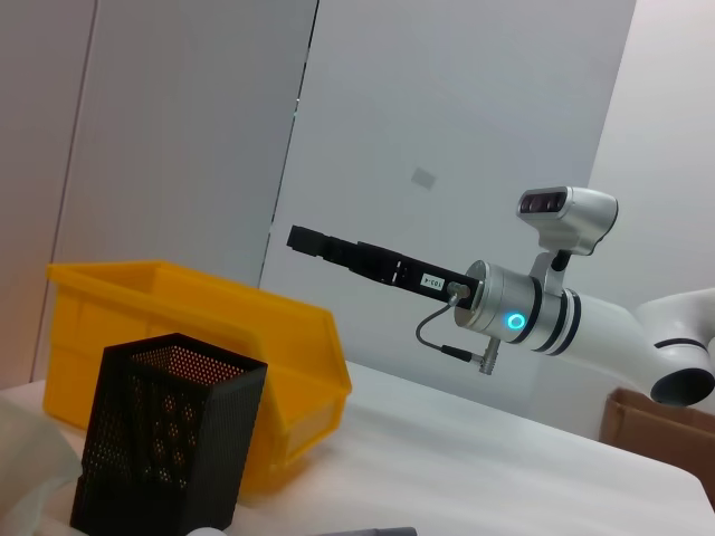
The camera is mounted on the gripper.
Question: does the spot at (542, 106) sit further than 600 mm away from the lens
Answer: yes

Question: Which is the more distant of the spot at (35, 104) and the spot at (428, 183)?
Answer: the spot at (428, 183)

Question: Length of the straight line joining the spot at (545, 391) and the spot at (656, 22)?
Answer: 1447 mm

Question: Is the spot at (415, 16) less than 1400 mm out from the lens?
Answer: yes

